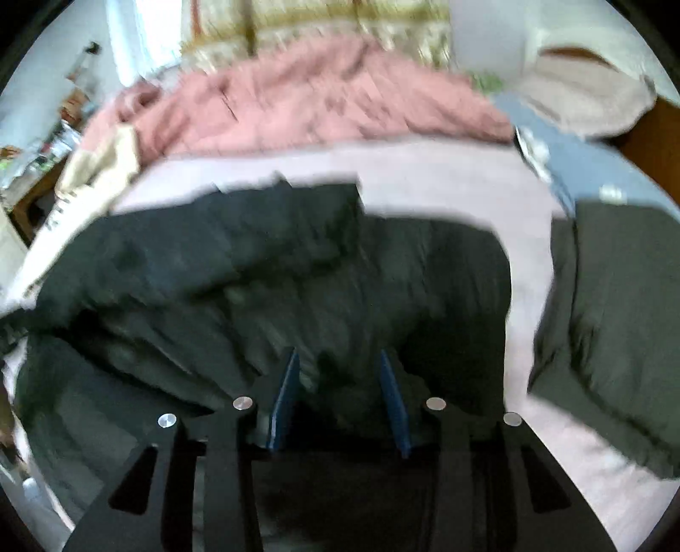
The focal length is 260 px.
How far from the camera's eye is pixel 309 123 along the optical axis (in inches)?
15.75

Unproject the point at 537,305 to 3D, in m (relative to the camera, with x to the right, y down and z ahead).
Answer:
(0.187, 0.019, 0.194)

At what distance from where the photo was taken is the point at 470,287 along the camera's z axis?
0.158m

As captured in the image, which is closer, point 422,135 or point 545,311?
point 545,311

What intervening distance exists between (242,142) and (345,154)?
209 mm

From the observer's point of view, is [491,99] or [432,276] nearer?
[432,276]

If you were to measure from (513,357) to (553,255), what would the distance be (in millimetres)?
149

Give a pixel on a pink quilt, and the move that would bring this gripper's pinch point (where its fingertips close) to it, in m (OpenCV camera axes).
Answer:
(314, 98), offset (-0.050, -0.410, 0.291)

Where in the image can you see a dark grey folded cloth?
(612,322)

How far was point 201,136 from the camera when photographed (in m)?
0.469

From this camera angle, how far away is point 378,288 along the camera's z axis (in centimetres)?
17.5

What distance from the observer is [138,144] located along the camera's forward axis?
468 millimetres

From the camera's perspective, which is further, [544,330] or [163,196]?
[163,196]

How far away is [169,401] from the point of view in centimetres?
14.2

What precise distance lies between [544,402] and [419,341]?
0.390 ft

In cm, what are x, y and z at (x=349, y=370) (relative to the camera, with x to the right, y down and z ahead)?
(0.6, 4.9, 14.9)

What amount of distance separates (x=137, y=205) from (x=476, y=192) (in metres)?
0.618

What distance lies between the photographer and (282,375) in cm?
9.0

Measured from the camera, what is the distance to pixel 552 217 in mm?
257
